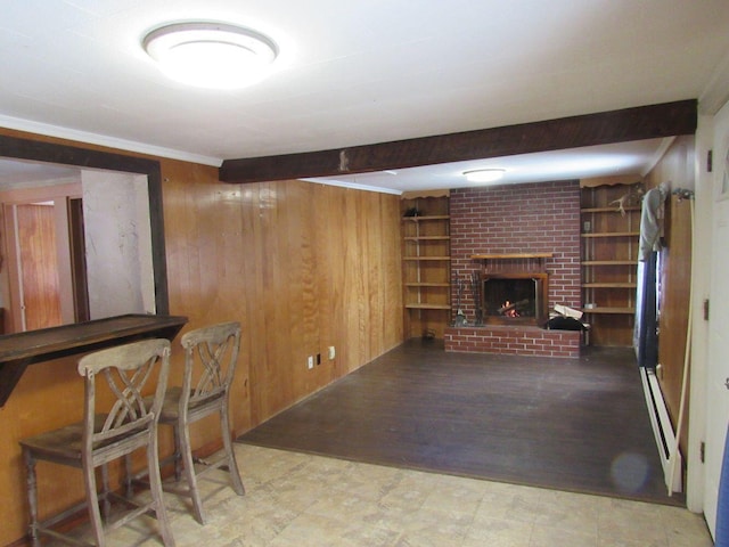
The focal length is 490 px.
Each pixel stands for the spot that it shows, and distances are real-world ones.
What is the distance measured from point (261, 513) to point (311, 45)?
7.88ft

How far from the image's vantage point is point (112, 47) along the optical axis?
156 cm

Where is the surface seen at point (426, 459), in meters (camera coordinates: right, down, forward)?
(0.42, 1.26, 3.32)

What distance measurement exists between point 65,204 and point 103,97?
2394 millimetres

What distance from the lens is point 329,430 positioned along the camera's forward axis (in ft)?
12.9

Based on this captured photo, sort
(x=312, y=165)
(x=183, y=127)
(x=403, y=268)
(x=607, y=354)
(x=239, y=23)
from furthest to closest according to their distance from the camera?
1. (x=403, y=268)
2. (x=607, y=354)
3. (x=312, y=165)
4. (x=183, y=127)
5. (x=239, y=23)

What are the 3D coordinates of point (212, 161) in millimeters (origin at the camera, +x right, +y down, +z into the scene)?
(-1114, -822, 3605)

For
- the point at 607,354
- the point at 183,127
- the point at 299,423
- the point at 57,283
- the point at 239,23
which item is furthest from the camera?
the point at 607,354

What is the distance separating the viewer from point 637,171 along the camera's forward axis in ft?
18.1

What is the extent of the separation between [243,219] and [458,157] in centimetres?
186

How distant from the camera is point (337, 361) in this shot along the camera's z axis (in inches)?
210

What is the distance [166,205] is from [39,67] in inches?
61.1

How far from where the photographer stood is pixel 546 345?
6.10 metres

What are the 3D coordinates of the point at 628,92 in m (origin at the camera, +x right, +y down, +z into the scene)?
(1.20, -0.82, 2.24)

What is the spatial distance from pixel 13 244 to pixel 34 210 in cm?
38

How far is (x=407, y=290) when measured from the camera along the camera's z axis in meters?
7.35

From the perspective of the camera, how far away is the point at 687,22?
4.99ft

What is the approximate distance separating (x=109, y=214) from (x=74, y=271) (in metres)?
1.20

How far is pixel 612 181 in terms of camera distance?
596cm

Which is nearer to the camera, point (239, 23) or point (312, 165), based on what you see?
point (239, 23)

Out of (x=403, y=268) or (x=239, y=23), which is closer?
(x=239, y=23)

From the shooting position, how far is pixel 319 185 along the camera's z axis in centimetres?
508

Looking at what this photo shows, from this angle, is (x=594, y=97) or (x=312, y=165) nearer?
(x=594, y=97)
